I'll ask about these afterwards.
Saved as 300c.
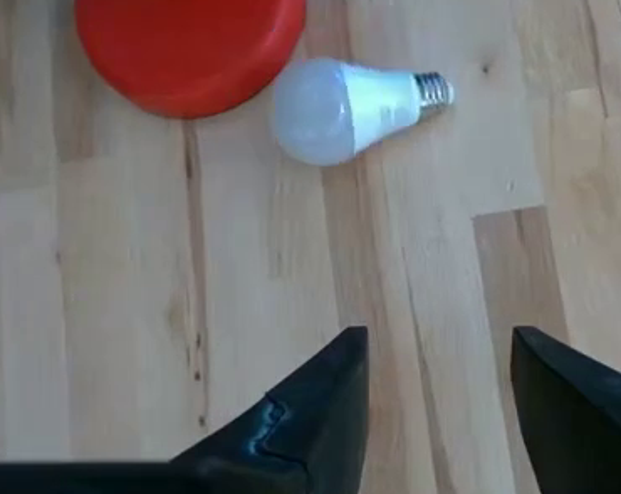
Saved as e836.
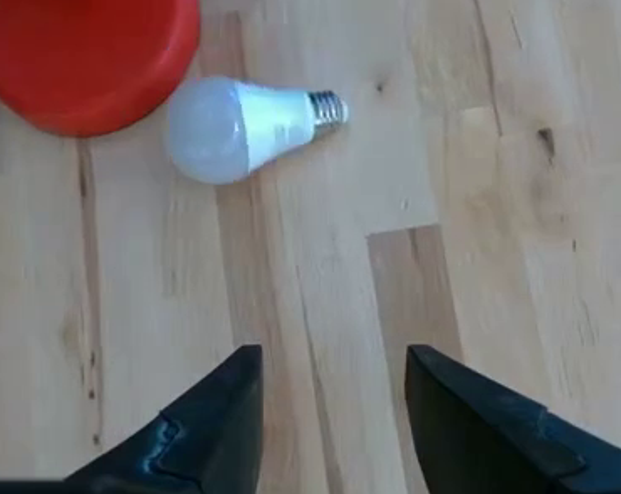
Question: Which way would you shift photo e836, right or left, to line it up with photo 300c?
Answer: Right

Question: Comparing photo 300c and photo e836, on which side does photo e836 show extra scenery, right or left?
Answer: Right

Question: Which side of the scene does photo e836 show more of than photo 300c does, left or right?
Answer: Right

